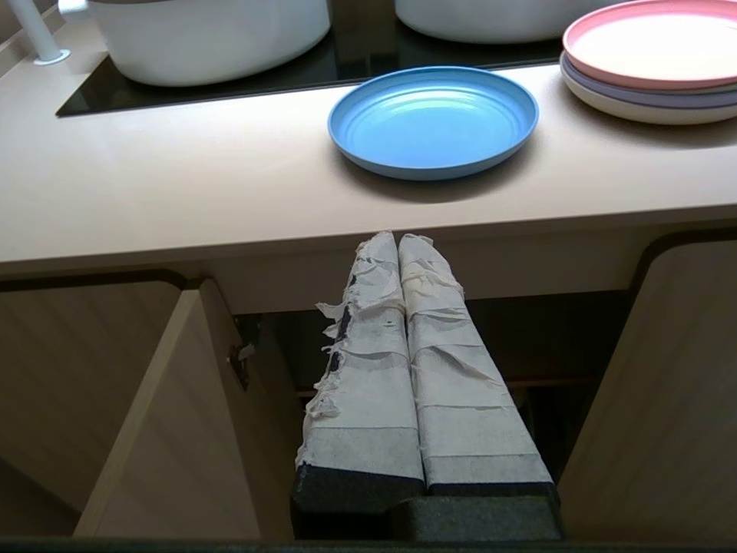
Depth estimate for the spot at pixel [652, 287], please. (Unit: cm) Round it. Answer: The camera is 45 cm from the spot at pixel [652, 287].
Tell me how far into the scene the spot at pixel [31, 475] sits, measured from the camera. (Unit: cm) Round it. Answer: Maybe 76 cm.
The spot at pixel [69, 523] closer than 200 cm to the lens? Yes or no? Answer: yes
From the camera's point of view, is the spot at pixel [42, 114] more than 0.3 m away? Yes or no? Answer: yes
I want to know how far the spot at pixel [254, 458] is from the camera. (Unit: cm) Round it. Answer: 55 cm.
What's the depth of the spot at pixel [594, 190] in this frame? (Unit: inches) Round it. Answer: 16 in, roughly.
